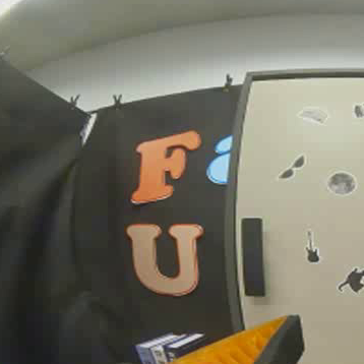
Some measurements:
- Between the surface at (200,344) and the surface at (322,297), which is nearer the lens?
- the surface at (322,297)
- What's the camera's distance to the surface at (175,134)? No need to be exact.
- 133 centimeters
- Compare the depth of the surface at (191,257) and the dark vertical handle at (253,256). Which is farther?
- the surface at (191,257)
